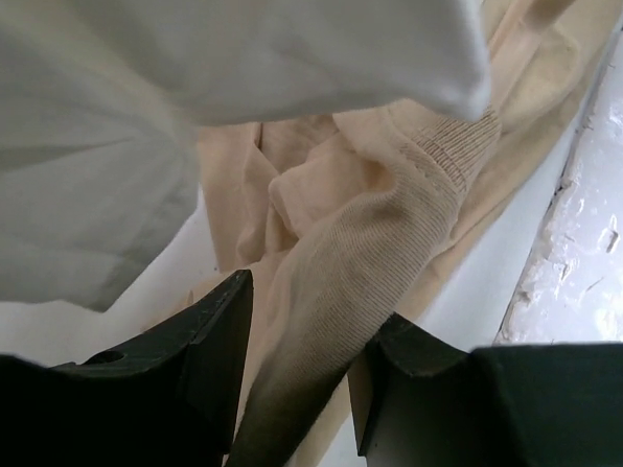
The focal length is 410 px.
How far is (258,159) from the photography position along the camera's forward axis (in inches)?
11.67

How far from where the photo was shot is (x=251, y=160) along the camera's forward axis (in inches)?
11.69

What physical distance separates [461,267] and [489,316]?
42mm

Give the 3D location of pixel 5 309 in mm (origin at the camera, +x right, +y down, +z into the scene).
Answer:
(-222, 55, 292)

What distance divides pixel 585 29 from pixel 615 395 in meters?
0.337

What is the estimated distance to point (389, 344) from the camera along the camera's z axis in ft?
0.270

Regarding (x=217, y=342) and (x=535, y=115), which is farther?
(x=535, y=115)

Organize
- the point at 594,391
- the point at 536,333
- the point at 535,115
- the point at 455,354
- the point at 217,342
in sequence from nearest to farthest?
the point at 594,391 < the point at 455,354 < the point at 217,342 < the point at 535,115 < the point at 536,333

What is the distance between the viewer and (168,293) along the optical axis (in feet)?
0.986

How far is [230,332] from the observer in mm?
110

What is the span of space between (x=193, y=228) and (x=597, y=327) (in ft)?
1.044

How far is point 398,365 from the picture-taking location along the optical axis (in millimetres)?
68

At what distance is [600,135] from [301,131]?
244mm

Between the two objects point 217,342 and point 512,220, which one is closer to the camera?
point 217,342

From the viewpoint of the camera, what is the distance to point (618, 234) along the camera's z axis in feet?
1.053

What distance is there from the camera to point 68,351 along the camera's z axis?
292 mm

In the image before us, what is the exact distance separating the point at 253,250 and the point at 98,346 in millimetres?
133

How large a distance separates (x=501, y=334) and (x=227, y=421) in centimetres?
26.4

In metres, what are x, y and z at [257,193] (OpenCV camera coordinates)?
(-0.039, -0.029, 0.297)

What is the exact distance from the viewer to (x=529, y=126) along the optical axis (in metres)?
0.295

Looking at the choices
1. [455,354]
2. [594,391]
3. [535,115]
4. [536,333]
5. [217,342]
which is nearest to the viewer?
[594,391]

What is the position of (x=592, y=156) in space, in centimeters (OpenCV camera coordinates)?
(22.6, -6.2, 32.8)

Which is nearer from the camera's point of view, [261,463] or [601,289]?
[261,463]
